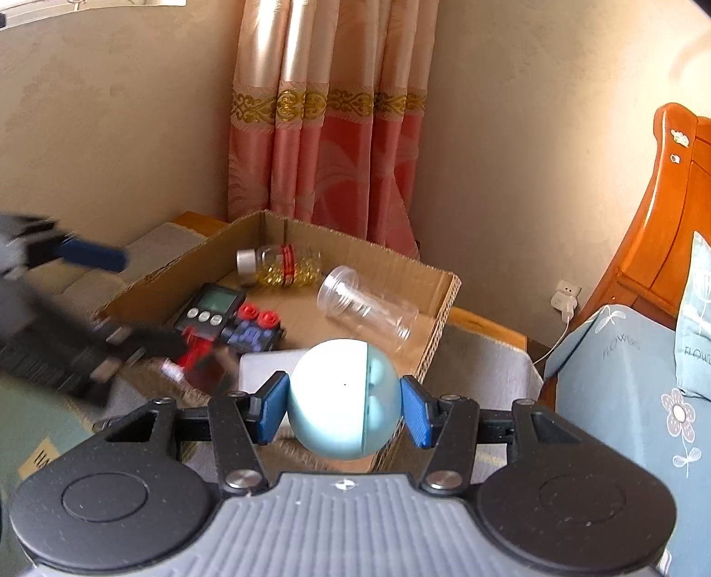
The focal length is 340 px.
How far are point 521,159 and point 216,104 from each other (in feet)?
2.650

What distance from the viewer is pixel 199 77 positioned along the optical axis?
16.64 inches

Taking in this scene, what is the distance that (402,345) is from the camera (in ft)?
1.111

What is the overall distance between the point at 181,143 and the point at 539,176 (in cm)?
91.3

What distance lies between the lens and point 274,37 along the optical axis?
392mm

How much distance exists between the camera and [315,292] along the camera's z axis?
388mm

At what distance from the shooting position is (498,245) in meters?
1.022

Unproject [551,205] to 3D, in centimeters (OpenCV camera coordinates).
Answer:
(59.2, -25.4, 88.0)

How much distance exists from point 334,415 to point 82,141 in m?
0.447

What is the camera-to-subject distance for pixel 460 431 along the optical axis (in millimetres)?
74

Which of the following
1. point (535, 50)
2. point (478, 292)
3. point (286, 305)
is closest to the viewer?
point (286, 305)

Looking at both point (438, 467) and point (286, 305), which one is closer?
point (438, 467)

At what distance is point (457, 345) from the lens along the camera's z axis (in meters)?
0.371

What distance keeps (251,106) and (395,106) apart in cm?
32.6

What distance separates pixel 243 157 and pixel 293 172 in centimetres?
9.6

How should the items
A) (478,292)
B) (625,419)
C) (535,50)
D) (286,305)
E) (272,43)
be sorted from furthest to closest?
(478,292) → (535,50) → (625,419) → (272,43) → (286,305)

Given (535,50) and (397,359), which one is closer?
(397,359)

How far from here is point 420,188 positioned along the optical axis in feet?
3.351

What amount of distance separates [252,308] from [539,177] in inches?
35.96

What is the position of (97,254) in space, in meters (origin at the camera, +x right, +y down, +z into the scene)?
(-0.175, -0.026, 0.182)

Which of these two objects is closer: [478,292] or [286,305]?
[286,305]

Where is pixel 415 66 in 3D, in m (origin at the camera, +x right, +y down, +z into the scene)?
(0.151, -0.544, 0.694)

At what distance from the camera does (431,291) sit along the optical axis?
1.204ft
